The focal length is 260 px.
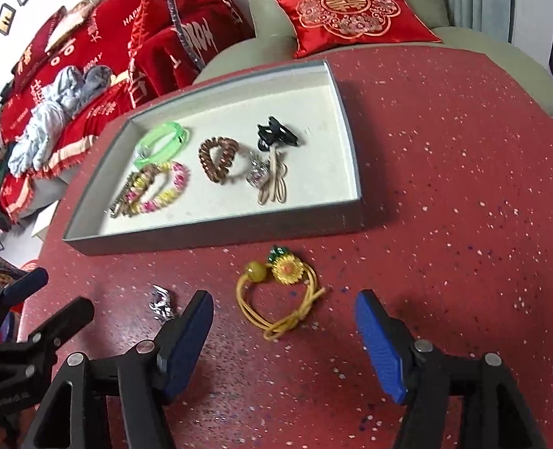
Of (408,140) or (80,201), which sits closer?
(408,140)

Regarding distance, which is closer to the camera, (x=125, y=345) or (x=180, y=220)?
(x=125, y=345)

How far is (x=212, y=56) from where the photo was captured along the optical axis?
85.4cm

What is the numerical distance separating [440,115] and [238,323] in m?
0.268

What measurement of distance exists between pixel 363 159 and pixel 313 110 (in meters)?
0.089

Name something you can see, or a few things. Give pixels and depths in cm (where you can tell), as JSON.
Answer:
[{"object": "red speckled round table", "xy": [459, 193], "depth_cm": 16.4}, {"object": "grey tray", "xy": [214, 236], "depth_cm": 18.1}, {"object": "sunflower charm", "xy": [282, 297], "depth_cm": 16.1}, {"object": "small silver ring", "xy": [159, 302]}]

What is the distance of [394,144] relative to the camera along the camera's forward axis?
20.7cm

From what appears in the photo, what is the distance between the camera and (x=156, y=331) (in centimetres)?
17.0

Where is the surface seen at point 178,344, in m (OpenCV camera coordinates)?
(-0.034, 0.040, 0.077)

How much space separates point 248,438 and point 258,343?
64mm

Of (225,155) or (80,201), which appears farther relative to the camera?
(80,201)

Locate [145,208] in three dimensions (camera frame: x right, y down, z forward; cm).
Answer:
(-12.8, -1.6, 23.1)

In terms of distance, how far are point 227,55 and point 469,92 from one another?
0.613m

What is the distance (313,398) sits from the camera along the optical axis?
0.123 meters

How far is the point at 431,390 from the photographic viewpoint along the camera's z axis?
5.2cm

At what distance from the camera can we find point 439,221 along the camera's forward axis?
6.21 inches

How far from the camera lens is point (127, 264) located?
0.214m

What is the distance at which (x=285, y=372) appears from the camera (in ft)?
0.445
